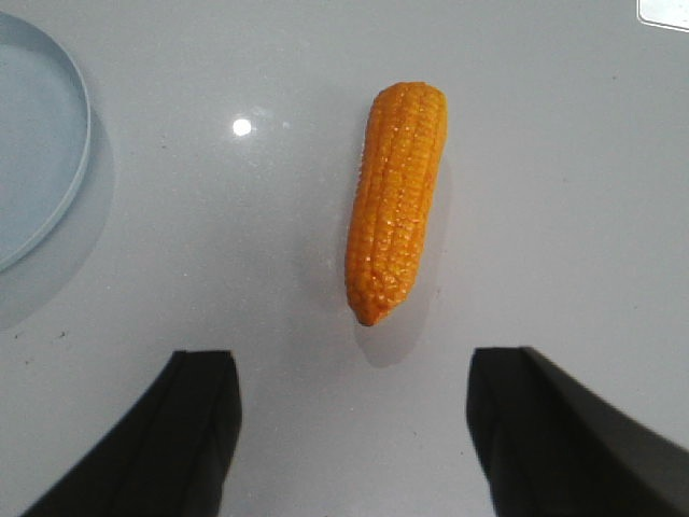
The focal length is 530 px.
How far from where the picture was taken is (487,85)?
342mm

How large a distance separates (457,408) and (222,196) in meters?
0.175

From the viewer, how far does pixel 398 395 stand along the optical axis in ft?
0.908

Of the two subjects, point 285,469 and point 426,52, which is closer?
point 285,469

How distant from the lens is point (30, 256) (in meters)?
0.294

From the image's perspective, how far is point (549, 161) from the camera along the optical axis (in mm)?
325

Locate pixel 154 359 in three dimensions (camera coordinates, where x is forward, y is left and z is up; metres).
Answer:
(0.278, 0.097, -0.059)

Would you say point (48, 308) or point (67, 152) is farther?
point (67, 152)

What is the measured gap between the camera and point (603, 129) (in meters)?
0.334

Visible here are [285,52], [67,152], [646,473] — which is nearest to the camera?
[646,473]

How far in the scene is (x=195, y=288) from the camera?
292 millimetres

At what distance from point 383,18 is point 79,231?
0.235m

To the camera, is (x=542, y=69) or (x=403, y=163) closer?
(x=403, y=163)

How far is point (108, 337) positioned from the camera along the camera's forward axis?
0.923 ft

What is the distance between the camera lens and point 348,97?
336 millimetres

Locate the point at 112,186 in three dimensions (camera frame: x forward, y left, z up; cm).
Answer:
(31.0, 13.3, 3.4)

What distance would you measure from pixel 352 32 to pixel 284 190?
122mm

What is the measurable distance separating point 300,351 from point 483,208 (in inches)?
5.32

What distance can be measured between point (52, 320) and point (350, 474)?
17.5cm

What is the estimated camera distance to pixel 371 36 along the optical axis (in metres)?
0.353

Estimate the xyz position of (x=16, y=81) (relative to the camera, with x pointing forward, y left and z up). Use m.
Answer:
(0.332, 0.201, 0.102)

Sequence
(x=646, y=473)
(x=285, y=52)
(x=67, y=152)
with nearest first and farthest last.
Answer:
(x=646, y=473)
(x=67, y=152)
(x=285, y=52)
